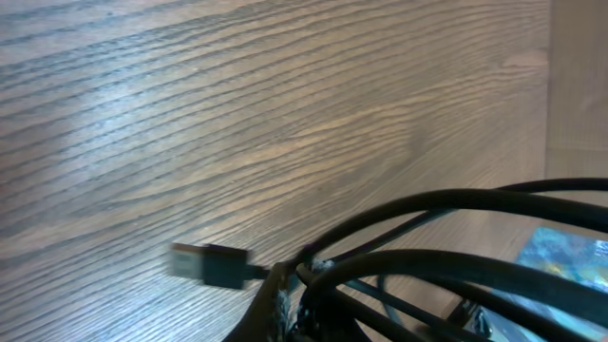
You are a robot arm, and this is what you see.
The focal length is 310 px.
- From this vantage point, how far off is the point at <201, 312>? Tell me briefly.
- Maybe 0.228m.
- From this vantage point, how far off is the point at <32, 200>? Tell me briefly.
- Maybe 0.161m.
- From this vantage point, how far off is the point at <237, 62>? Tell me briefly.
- Maybe 0.223m.
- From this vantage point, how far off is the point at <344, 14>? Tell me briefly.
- Maybe 0.280m.
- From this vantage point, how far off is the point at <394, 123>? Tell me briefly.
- Maybe 0.346m.
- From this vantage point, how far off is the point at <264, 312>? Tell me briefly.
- Maybe 0.064m.
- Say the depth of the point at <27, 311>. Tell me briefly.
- Maybe 0.165m.
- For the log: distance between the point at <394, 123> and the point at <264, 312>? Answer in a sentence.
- My estimate is 0.314m.
